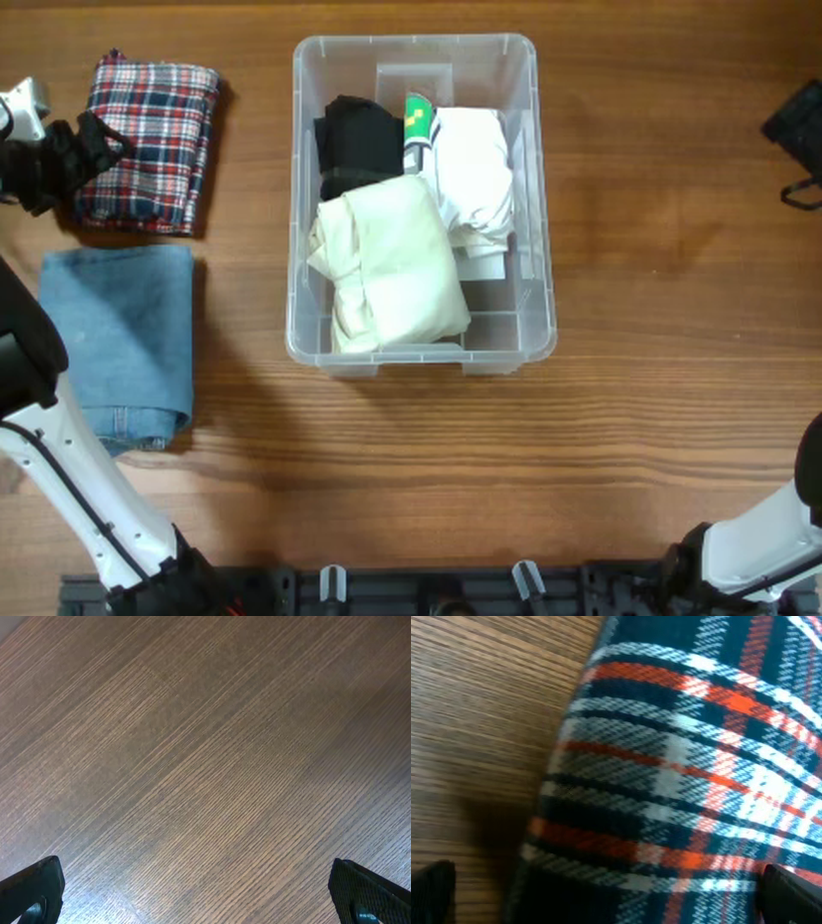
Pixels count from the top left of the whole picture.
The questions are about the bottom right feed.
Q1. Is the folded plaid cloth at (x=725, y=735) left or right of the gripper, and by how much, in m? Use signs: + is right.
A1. 0.031

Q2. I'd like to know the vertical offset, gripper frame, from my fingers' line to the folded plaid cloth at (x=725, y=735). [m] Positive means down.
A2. -0.044

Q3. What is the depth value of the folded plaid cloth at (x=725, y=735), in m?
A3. 0.081

